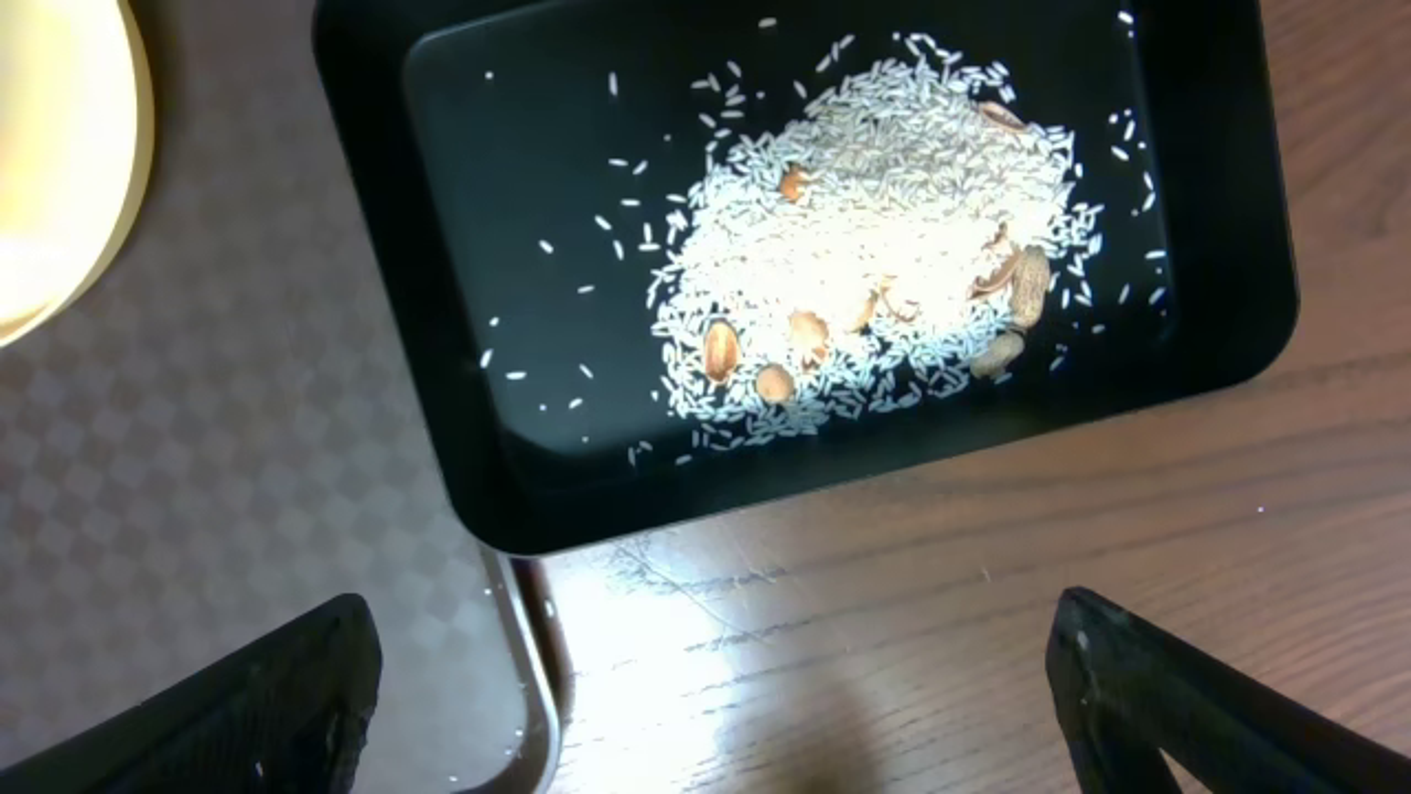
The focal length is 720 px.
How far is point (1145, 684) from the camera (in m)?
0.074
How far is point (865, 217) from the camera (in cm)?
24.6
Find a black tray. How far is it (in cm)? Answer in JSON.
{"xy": [442, 331], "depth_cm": 24.2}
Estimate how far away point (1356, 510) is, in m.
0.271
